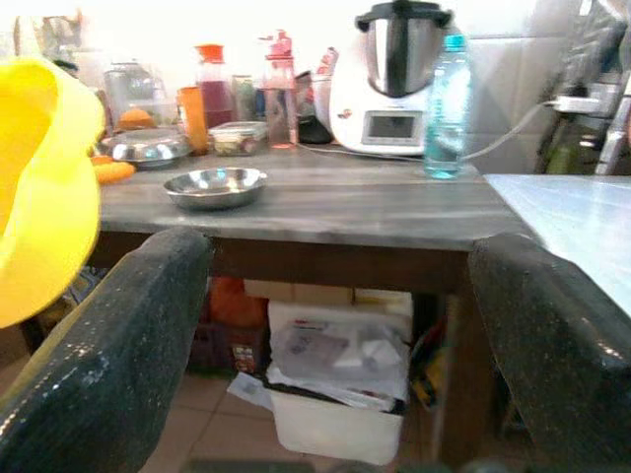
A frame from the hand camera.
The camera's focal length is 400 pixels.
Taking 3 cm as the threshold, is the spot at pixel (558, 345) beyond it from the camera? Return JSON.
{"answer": true}
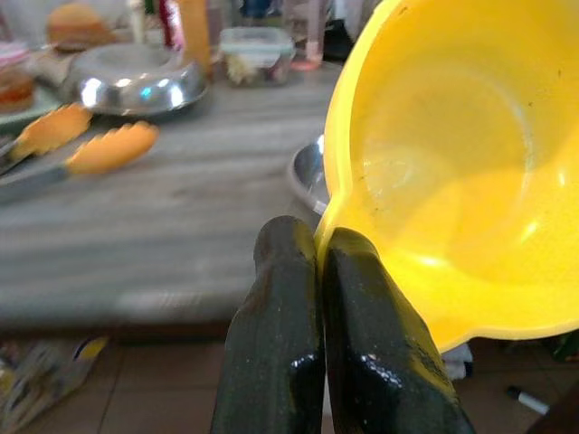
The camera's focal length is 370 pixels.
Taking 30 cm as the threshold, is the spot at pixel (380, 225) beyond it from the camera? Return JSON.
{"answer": false}
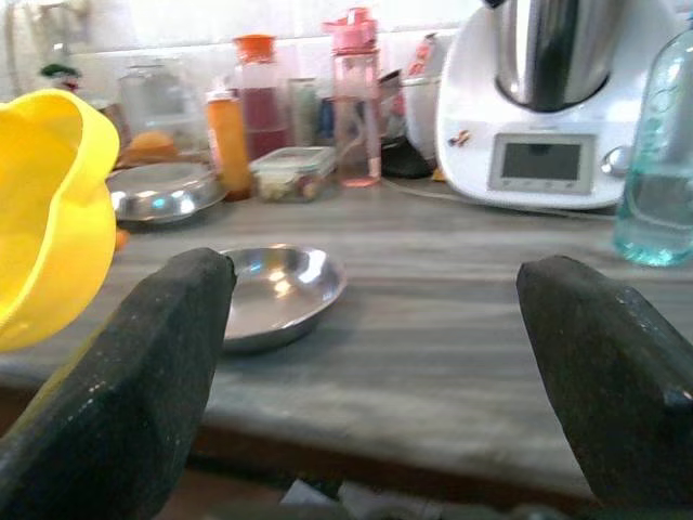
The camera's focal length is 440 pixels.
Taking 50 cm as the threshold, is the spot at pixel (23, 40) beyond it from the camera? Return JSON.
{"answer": true}
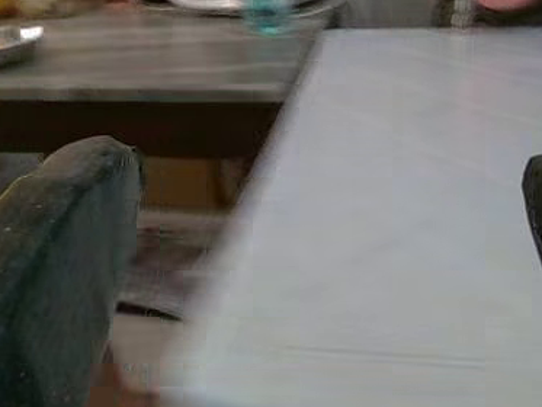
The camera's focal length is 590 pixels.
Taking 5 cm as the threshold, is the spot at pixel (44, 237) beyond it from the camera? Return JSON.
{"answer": true}
